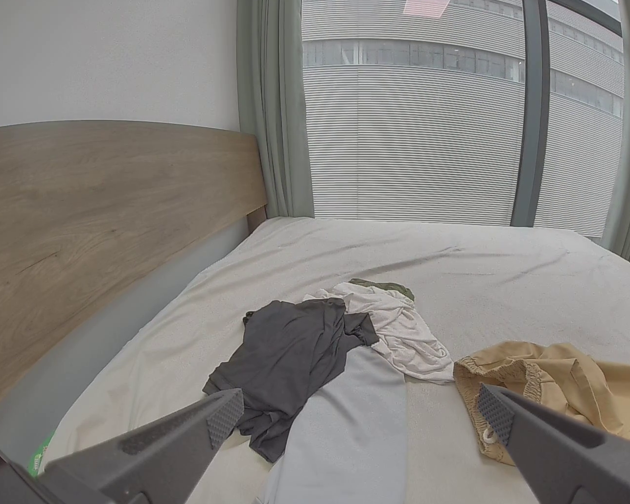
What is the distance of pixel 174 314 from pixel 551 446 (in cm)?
70.1

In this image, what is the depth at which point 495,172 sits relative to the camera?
1.299 meters

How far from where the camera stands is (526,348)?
1.193 ft

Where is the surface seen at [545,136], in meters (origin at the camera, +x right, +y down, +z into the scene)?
(1.318, -0.715, 1.039)

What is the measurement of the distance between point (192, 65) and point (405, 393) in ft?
4.103

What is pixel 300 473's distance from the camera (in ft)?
0.766

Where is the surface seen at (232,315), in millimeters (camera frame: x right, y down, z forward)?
(-202, 150, 596)

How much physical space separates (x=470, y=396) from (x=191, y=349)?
0.531 m

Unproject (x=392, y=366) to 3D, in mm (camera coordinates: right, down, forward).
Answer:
(128, 196, 395)

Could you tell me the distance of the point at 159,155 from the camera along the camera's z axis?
2.187 ft

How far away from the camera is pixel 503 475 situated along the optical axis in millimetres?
196

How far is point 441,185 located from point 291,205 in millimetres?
897

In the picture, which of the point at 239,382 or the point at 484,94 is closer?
the point at 239,382

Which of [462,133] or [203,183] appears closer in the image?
[203,183]

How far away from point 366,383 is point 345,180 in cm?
126.3

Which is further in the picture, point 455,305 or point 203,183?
point 203,183

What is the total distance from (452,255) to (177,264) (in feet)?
3.079

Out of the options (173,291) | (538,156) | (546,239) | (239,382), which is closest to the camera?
(239,382)

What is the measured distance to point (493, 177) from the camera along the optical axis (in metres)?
1.309

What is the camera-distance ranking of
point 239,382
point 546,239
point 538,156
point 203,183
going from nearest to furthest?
point 239,382
point 203,183
point 546,239
point 538,156

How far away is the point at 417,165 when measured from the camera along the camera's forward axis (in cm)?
136.9

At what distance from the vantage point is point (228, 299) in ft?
2.162

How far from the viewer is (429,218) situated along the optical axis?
1.448m
